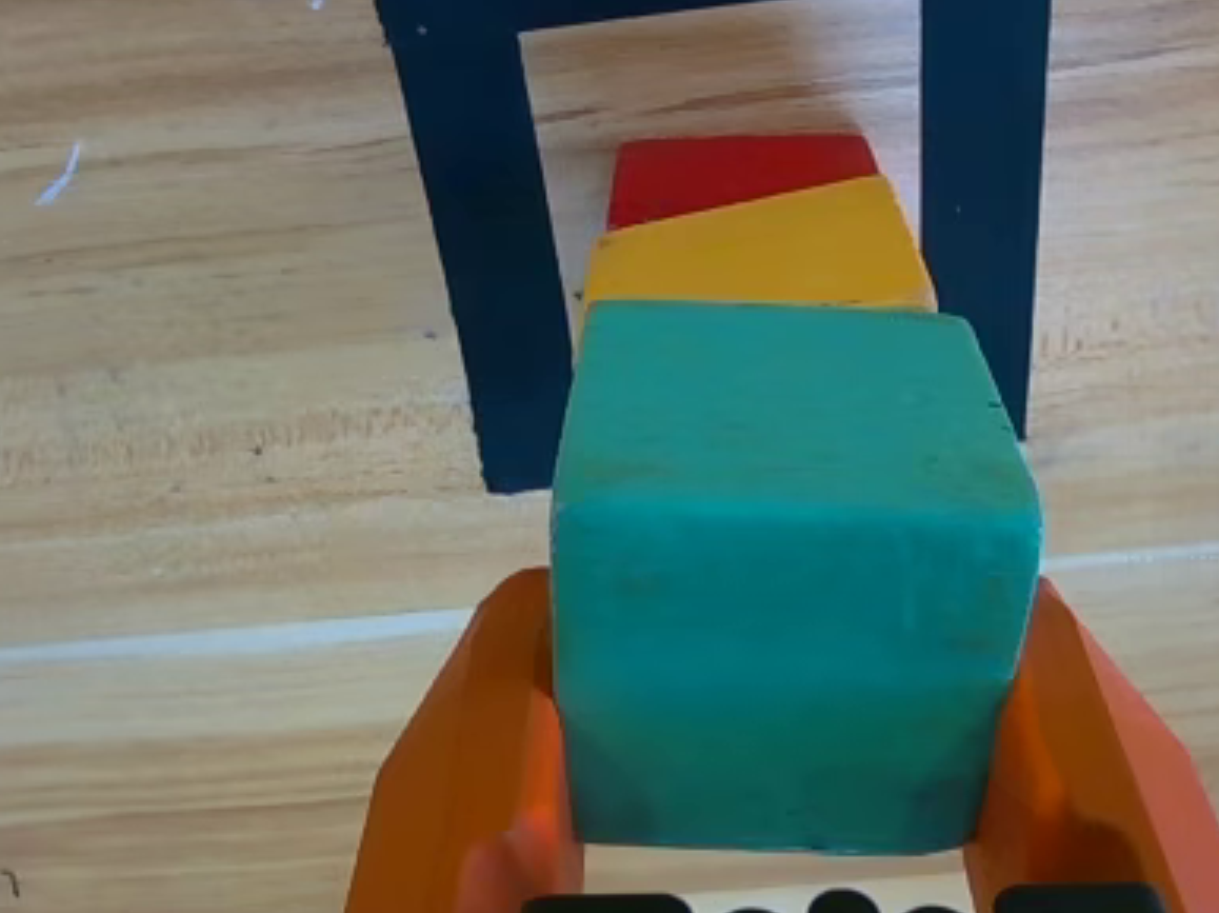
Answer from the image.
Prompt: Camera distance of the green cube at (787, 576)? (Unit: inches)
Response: I'd estimate 4.0 in.

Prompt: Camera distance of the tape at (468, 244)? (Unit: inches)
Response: I'd estimate 8.3 in.

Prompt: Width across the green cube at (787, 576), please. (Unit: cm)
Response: It measures about 3.9 cm.

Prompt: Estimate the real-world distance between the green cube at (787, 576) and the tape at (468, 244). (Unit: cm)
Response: Close to 12.9 cm.

